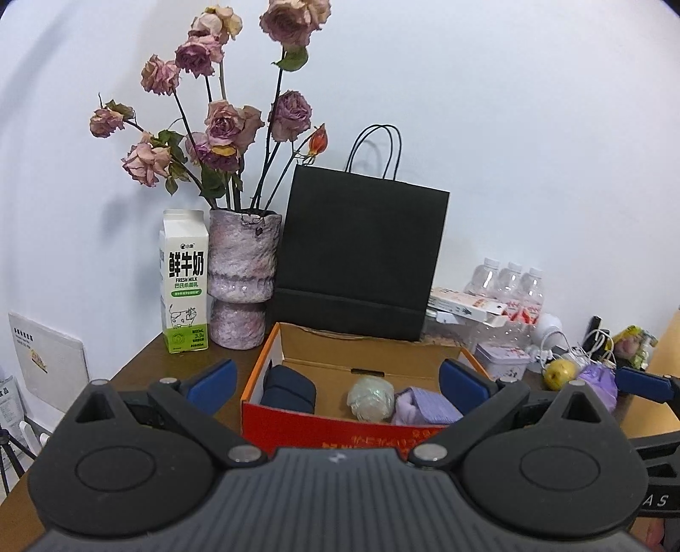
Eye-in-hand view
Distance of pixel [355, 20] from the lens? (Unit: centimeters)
48.8 centimeters
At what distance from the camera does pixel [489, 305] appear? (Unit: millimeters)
515 millimeters
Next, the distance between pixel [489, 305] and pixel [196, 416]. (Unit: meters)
0.537 meters
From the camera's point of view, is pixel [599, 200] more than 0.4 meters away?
yes
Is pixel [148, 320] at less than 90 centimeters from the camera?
yes
